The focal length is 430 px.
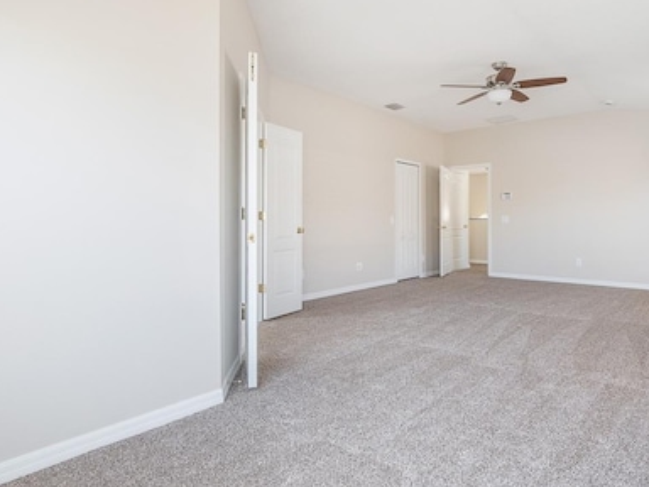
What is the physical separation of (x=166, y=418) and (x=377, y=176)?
503 cm

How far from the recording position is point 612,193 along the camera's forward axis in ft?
21.1

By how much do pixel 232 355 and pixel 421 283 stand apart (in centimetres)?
453

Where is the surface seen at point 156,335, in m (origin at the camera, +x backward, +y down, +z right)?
(-2.25, 0.46, -0.84)

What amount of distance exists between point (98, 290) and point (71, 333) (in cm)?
21

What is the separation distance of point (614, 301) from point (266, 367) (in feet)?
15.1

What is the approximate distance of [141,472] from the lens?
187cm

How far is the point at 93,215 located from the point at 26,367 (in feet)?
2.25

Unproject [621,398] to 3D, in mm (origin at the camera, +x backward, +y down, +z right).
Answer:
(-2481, 892, 1724)

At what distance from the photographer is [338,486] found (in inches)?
68.6

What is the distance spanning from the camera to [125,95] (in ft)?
6.85

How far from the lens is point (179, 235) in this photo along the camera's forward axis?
231 centimetres

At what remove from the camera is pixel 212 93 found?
2.39 metres

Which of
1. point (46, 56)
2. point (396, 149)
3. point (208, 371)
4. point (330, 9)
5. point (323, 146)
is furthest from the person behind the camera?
point (396, 149)

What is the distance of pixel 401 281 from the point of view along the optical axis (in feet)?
23.4

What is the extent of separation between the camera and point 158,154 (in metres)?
2.21

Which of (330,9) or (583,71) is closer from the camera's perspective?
(330,9)

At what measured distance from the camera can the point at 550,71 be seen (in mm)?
4641

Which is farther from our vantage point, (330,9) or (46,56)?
(330,9)

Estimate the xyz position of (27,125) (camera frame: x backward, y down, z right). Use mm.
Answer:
(-1828, -489, -1218)

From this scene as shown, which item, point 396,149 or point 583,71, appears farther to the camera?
point 396,149

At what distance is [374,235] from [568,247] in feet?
10.5

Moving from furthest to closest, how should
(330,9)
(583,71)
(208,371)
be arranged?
(583,71) → (330,9) → (208,371)
